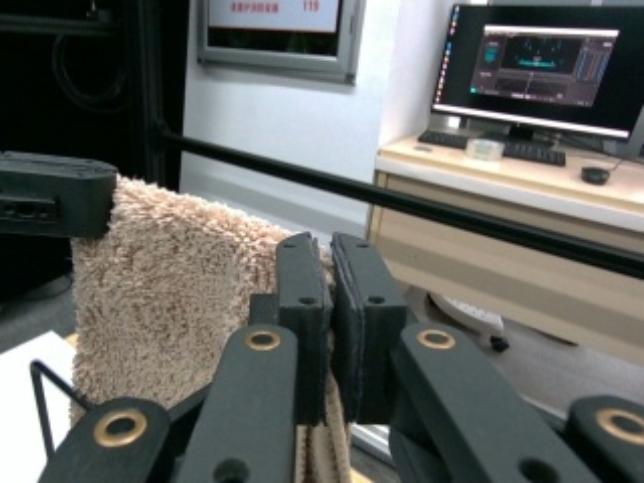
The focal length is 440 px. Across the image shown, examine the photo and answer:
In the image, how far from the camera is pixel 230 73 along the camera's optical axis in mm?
1494

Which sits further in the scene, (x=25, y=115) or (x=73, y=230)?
(x=25, y=115)

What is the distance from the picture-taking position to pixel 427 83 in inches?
60.01

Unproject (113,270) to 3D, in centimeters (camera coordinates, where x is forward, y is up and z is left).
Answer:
(16.3, -1.1, 8.1)

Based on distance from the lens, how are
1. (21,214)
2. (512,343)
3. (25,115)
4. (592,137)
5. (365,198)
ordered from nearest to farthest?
(21,214) < (365,198) < (25,115) < (592,137) < (512,343)

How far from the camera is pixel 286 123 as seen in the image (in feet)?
4.72

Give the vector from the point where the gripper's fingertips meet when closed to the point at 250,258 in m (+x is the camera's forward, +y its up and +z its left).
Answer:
(0.025, 0.003, 0.021)

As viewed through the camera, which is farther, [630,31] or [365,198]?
[630,31]

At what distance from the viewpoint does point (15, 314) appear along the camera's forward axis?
1.54m

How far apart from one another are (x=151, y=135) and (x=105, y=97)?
0.19m

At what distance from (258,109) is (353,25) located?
42.3cm

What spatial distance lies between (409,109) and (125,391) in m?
1.42

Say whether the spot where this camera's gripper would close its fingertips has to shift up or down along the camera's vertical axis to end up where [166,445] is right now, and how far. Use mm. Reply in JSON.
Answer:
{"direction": "down", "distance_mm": 17}

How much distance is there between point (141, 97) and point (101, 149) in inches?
10.50

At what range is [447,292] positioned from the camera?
1.40 metres

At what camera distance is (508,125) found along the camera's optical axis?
5.301 feet

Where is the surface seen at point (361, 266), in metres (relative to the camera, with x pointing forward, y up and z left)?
(0.096, -0.005, -0.008)

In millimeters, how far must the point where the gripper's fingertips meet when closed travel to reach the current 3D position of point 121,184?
93

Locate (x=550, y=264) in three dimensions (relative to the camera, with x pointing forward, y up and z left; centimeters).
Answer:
(121.8, -6.2, -60.4)

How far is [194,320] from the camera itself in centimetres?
16.4

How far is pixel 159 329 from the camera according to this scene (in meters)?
0.17

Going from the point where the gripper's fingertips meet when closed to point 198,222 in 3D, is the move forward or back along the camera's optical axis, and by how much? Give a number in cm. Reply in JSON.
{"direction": "forward", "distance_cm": 4.2}

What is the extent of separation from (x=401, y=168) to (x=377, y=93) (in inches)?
8.76

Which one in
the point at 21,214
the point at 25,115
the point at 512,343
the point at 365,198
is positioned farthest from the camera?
the point at 512,343

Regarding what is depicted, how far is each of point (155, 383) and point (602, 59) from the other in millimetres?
1567

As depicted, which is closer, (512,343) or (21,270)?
(21,270)

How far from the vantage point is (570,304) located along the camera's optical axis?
3.999 feet
